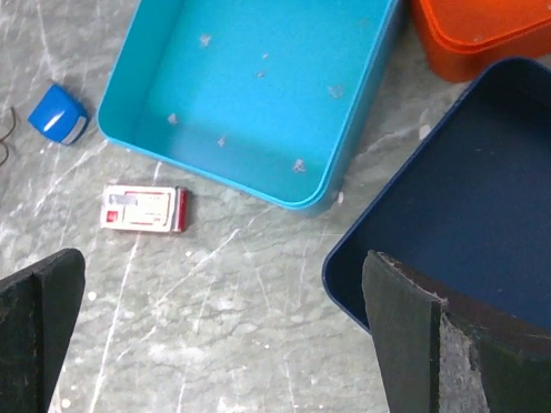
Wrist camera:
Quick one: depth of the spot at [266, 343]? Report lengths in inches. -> I'd say 14.4 in.
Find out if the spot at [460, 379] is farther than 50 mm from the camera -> yep
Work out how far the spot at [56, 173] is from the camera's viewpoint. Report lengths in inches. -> It's 16.9 in away.
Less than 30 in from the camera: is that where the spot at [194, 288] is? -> yep
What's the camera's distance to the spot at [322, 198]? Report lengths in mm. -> Somewhere near 321 mm.
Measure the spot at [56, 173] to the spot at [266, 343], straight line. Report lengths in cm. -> Best guess: 24.5 cm.
